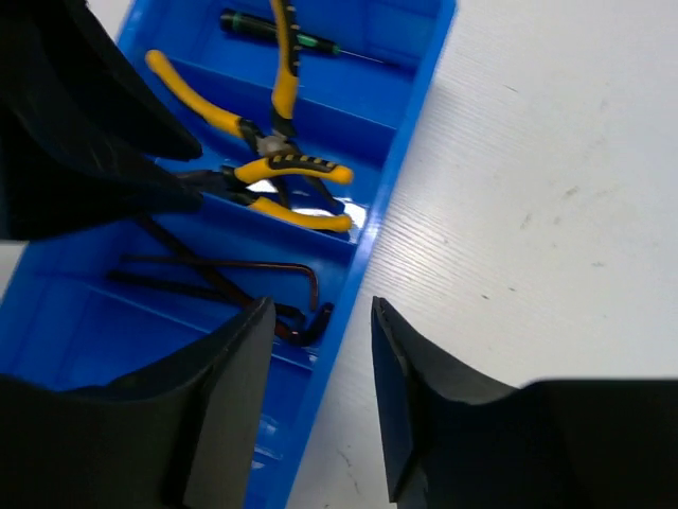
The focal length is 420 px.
(1) Measured horizontally, which side edge of the photo is a longer distance from the blue tray at <76, 329>: right or left?
[A] right [B] left
Solution: A
(2) Cutting the print down the middle and keeping only the right piece, would you still have most of the blue tray at <76, 329>?
[A] no [B] yes
Solution: A
